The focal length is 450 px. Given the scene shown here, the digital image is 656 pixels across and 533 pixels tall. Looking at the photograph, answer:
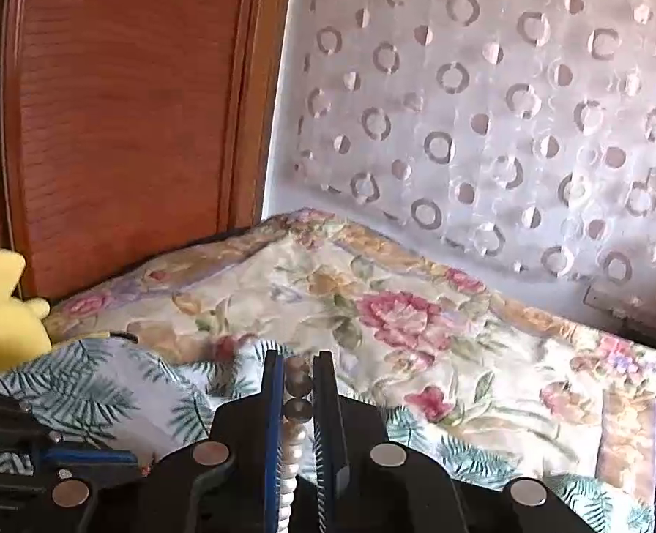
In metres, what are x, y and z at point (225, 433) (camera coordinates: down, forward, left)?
(0.034, 0.086, 0.020)

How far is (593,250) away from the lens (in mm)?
1710

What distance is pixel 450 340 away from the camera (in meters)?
1.067

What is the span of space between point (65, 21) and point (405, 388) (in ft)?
3.349

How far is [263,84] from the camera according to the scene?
2070 millimetres

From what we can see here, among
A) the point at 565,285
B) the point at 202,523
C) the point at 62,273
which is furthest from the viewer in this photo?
the point at 565,285

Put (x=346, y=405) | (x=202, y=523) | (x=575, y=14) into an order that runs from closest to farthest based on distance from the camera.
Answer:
(x=202, y=523) → (x=346, y=405) → (x=575, y=14)

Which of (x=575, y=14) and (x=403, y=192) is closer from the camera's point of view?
(x=575, y=14)

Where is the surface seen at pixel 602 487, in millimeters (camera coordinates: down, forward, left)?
(405, 642, -508)

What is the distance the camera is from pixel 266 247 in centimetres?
124.6

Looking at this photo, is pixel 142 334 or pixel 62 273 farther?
pixel 62 273

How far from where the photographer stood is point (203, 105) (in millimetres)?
1155

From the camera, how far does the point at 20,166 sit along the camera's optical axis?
0.746 meters

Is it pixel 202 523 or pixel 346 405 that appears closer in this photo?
pixel 202 523

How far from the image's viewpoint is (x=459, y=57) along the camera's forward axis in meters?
1.739

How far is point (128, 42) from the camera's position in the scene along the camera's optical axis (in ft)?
2.835

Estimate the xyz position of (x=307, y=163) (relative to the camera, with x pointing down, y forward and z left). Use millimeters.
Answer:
(-529, 2286, 105)

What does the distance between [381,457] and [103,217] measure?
1.085m

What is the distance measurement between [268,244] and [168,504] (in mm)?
1230

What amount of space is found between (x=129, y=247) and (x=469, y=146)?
1.446 meters

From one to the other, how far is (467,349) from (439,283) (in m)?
0.306

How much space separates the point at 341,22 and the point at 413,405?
1.807 m

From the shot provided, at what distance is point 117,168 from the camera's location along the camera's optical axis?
38.87 inches
